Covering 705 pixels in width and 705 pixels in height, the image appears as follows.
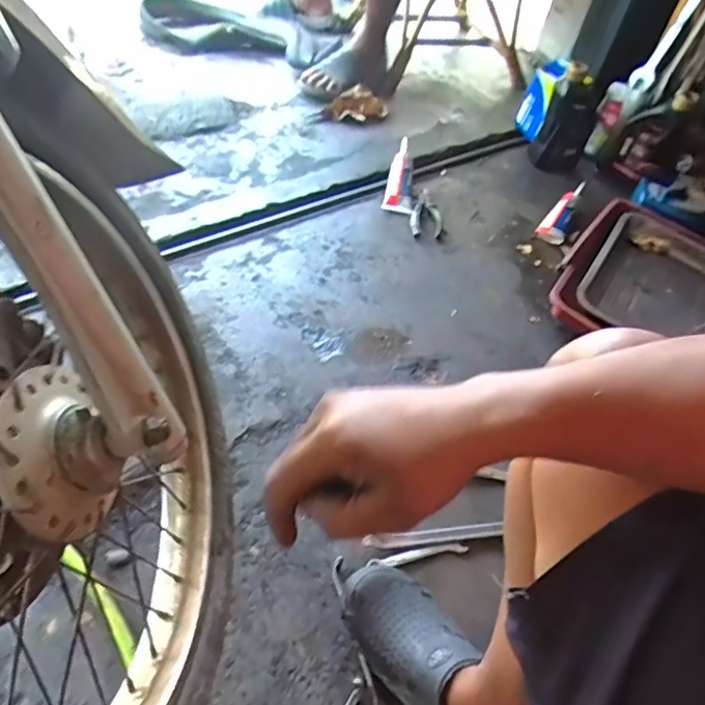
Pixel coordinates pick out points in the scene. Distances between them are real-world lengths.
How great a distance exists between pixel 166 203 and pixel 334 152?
41.0 centimetres

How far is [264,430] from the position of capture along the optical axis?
843mm

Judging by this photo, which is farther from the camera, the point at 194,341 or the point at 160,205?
the point at 160,205

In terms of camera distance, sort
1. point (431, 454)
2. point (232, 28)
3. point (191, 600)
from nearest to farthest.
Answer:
point (431, 454) → point (191, 600) → point (232, 28)

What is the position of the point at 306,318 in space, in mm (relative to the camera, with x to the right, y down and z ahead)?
(-78, -57, 990)

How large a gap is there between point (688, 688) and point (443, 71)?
1.714 metres

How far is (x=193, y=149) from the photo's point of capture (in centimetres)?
125.1

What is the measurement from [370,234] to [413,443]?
89.7 cm

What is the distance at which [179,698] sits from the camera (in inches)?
18.44

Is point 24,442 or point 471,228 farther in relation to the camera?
point 471,228

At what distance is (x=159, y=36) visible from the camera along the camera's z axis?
163.4 cm

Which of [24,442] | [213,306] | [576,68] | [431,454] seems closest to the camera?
[431,454]

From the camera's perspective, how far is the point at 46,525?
0.372 metres

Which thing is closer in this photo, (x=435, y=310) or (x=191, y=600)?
(x=191, y=600)

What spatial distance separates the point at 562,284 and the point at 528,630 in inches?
28.85

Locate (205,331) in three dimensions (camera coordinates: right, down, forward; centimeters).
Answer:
(-23.6, -3.4, 94.3)

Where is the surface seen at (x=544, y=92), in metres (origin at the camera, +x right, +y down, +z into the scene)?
(0.428, -0.578, 1.307)

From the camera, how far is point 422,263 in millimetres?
1122

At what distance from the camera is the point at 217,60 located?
1575 millimetres

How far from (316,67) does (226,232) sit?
0.656m

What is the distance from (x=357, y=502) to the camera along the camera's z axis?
30.0cm

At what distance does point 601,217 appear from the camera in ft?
3.864

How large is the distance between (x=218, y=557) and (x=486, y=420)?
383 mm
